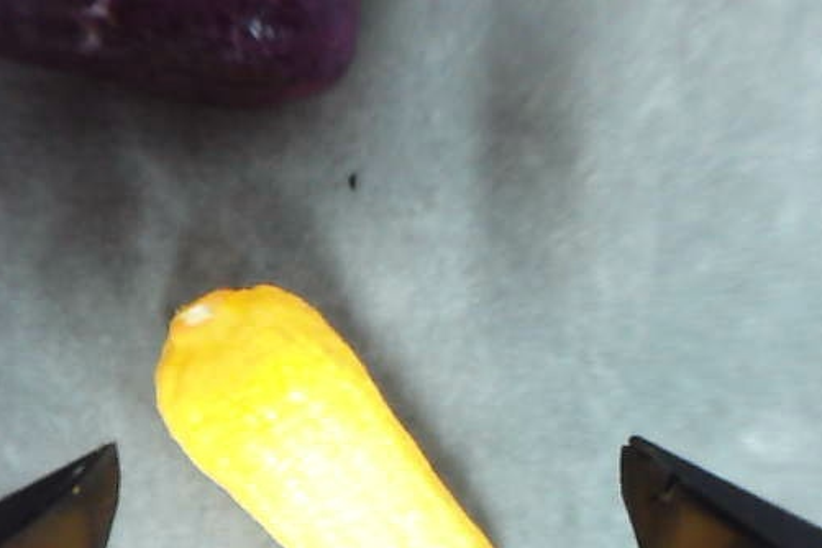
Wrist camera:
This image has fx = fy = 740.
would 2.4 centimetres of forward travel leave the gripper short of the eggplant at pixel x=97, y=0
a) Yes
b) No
a

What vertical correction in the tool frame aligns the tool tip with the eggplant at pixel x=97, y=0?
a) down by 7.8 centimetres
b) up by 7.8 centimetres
b

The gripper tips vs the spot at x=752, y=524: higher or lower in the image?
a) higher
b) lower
a

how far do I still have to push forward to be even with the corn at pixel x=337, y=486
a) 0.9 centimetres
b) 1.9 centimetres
b

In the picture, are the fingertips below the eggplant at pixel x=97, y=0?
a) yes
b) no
a

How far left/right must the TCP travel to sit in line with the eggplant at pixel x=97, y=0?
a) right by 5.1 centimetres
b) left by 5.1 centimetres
b

